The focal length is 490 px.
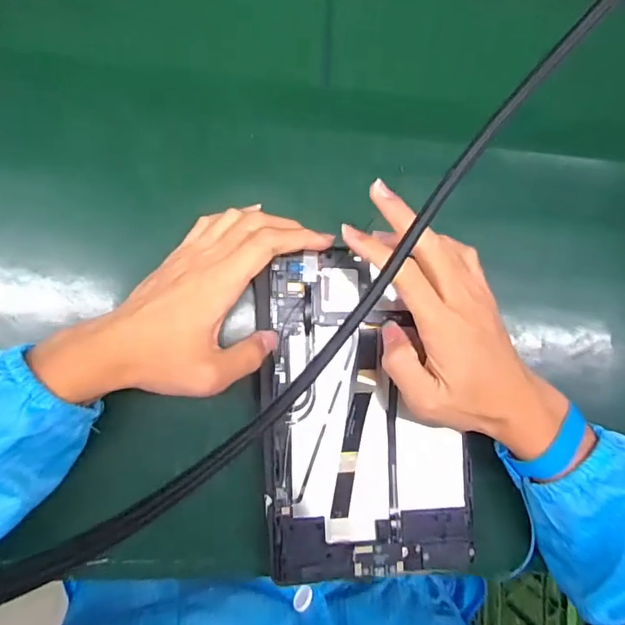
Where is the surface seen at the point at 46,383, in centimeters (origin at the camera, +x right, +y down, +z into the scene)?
(-16.3, 4.4, 30.1)

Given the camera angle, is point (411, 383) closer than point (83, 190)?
Yes

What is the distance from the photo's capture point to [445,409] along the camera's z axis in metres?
0.332

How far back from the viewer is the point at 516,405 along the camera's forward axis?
0.338 m

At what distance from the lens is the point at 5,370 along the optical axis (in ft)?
0.981

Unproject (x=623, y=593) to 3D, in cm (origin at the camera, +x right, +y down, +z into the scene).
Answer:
(21.8, 19.7, 34.5)

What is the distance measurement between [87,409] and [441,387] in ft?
0.770

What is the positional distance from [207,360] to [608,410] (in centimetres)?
33.6

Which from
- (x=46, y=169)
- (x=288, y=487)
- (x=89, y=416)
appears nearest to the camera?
(x=89, y=416)

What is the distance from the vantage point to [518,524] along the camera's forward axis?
1.278ft

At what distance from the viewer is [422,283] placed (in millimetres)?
327

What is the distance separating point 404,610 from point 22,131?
1.593ft

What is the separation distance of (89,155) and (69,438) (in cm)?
23.0

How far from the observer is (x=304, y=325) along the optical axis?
1.199 feet

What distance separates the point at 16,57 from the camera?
0.394m

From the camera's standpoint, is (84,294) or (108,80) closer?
(84,294)

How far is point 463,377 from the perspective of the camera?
33.0 cm

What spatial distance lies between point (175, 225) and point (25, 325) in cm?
13.5

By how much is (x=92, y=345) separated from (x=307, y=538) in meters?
0.201

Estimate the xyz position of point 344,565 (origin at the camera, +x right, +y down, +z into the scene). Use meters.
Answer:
(0.023, 0.182, 0.355)

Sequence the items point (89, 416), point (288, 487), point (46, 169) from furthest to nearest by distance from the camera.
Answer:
1. point (46, 169)
2. point (288, 487)
3. point (89, 416)

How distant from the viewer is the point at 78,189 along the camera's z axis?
39.7cm

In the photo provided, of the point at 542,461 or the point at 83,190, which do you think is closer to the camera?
the point at 542,461
